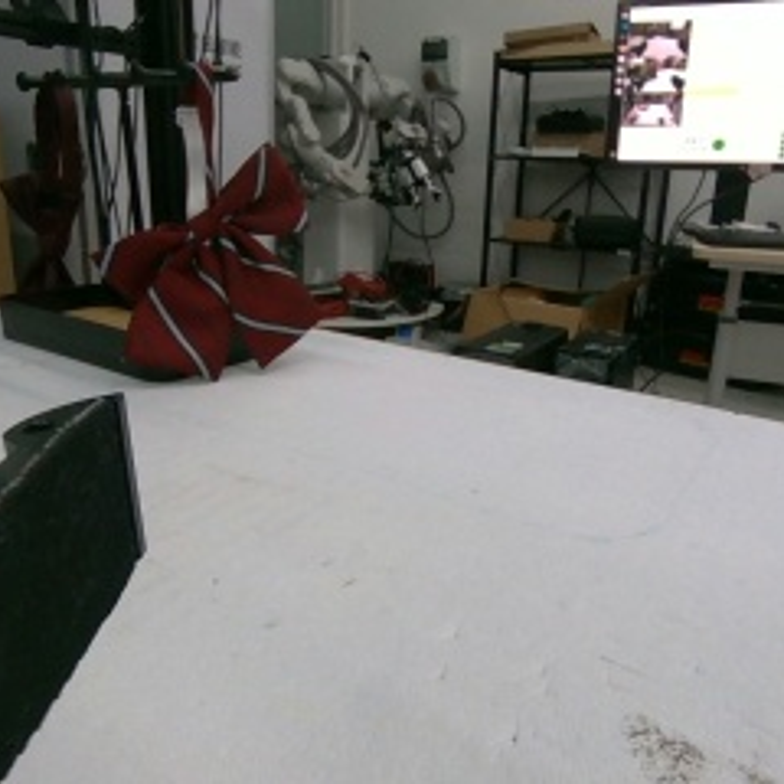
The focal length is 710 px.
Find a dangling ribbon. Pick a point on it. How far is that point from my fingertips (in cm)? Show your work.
Where the fingertips would meet: pixel (455, 432), depth ≈ 11.2 cm
Dangling ribbon: pixel (207, 285), depth ≈ 44.3 cm
Forward = object depth - fingertip depth = 44.3 - 11.2 = 33.1 cm
Right of the fingertips ≈ -12.8 cm
Down from the fingertips ≈ -7.2 cm
Straight-line distance = sqrt(forward^2 + right^2 + down^2) = sqrt(33.1^2 + (-12.8)^2 + (-7.2)^2) = 36.2 cm
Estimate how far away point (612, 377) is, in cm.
176.8
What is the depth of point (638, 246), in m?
2.876
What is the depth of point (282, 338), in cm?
46.1
